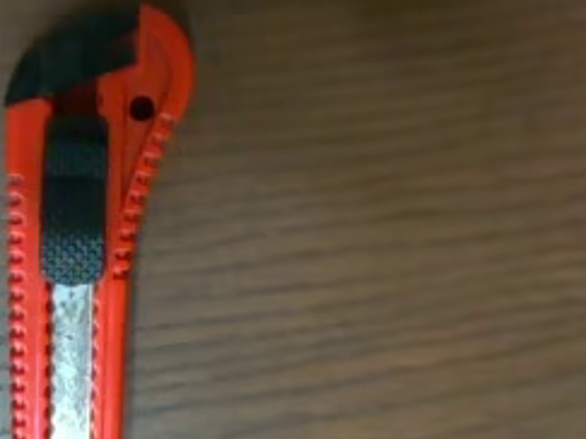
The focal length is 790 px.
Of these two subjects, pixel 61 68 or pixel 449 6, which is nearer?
pixel 61 68

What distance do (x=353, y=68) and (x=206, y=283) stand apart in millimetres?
55

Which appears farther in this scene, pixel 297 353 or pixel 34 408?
pixel 297 353

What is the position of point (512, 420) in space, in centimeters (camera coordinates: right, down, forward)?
(5.0, 4.8, 19.7)

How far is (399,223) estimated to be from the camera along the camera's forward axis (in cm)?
18.3

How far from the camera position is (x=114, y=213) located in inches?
6.12

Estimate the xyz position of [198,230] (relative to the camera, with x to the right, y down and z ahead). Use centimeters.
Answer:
(-2.1, 0.2, 17.2)

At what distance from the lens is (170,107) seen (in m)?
0.157

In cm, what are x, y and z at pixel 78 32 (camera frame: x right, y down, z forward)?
(-4.2, -3.7, 15.2)

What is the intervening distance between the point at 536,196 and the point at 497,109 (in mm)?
21

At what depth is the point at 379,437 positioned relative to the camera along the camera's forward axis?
18.9 cm

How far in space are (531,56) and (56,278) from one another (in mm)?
110

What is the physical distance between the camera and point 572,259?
194 millimetres

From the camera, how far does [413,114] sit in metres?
0.180

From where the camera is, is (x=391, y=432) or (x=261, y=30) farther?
(x=391, y=432)

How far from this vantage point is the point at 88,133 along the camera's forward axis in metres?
0.152

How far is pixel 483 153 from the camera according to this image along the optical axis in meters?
0.185

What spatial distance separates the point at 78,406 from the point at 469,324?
9.0 centimetres

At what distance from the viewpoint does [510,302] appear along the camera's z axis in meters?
0.192

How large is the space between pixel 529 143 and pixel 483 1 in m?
0.032

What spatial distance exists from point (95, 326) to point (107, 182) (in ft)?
0.101
